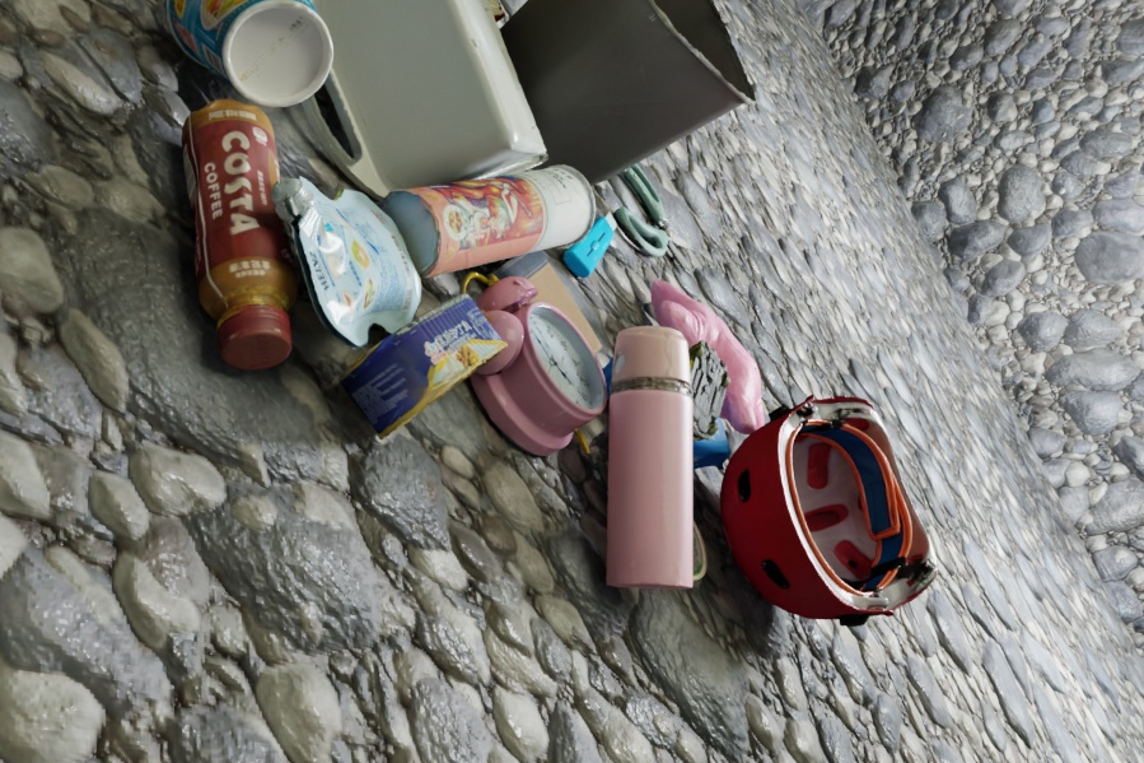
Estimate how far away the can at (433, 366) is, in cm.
77.9
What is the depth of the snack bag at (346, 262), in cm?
75.1
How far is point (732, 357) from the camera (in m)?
1.170
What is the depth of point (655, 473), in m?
0.876
